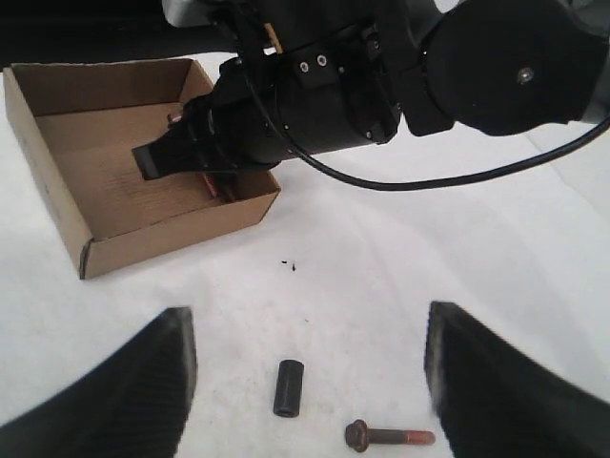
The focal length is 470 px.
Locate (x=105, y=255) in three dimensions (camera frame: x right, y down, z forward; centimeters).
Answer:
(-12.6, 2.9, 29.7)

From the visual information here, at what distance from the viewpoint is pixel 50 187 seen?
1.012 ft

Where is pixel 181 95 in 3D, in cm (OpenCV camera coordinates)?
(-11.6, -10.5, 44.0)

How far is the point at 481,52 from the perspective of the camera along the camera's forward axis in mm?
201

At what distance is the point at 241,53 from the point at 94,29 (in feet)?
0.91

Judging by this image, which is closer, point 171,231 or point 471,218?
point 171,231

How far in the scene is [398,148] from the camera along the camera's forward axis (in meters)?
0.56

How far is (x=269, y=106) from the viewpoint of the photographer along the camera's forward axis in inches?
10.69

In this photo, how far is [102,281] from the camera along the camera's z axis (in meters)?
0.32

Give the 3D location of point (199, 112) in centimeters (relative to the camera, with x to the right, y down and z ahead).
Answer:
(-7.1, -6.5, 31.5)

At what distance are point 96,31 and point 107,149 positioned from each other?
154mm

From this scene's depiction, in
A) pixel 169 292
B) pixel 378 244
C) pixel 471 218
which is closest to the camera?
pixel 169 292

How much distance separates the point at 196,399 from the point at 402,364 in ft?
0.55

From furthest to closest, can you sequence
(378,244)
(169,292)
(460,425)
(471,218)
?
(471,218)
(378,244)
(169,292)
(460,425)

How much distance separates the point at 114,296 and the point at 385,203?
0.28 meters

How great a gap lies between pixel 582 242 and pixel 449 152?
0.20 meters

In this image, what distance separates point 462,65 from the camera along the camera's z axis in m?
0.21

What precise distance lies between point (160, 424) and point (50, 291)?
248 mm

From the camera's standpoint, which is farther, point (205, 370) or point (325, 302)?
point (325, 302)

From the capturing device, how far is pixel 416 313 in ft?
1.37

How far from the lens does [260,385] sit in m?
0.32

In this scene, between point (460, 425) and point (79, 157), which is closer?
point (460, 425)

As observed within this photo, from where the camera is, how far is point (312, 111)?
260 mm
